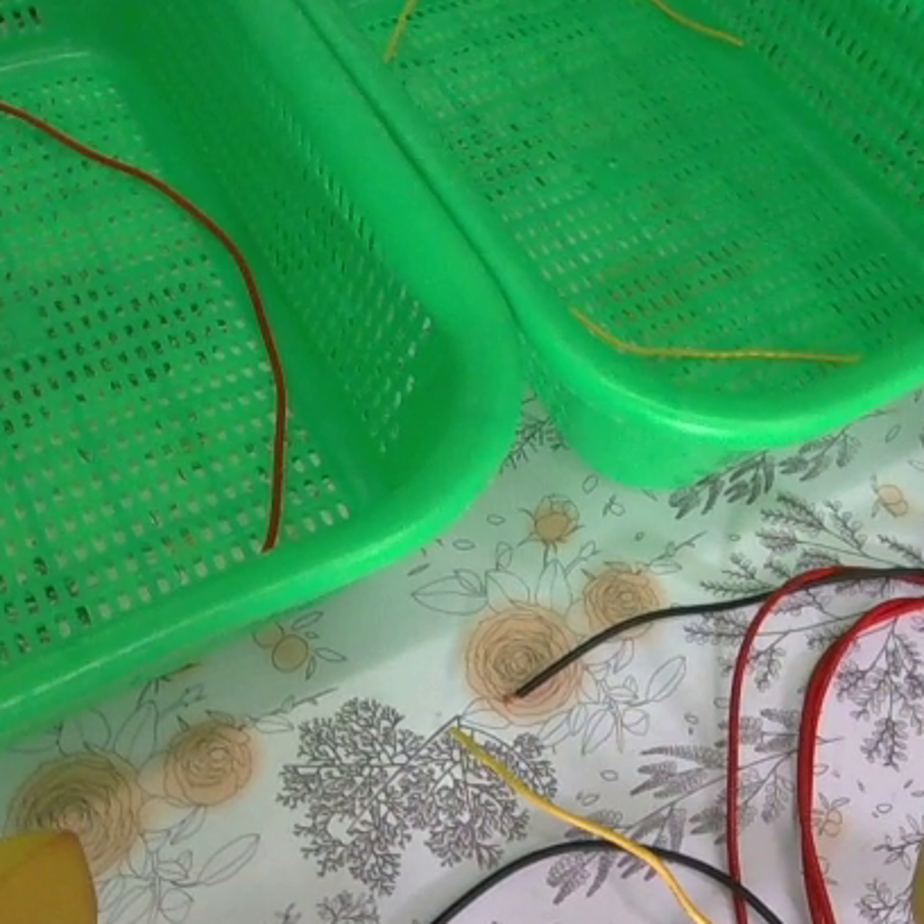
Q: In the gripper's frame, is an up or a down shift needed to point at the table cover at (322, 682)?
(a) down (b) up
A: (a)
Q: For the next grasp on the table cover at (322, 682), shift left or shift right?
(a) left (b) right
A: (a)
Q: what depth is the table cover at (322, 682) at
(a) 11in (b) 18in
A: (a)
